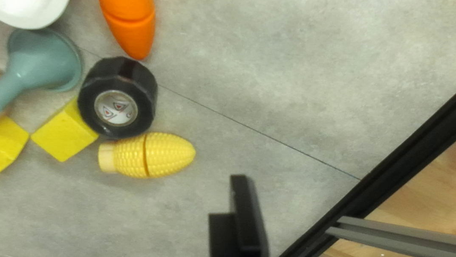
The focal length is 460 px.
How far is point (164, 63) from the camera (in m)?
0.342
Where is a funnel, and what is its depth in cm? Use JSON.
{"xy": [45, 66], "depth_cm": 32.3}
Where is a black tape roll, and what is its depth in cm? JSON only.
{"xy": [119, 89], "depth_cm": 32.2}
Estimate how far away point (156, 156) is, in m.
0.363
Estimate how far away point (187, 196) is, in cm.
43.7
